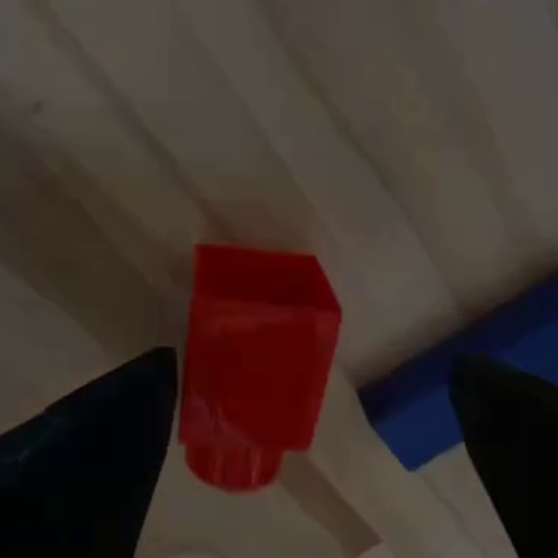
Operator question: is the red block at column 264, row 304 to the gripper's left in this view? yep
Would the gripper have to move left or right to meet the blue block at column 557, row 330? right
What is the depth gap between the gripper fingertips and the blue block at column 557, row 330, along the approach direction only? about 2.7 cm
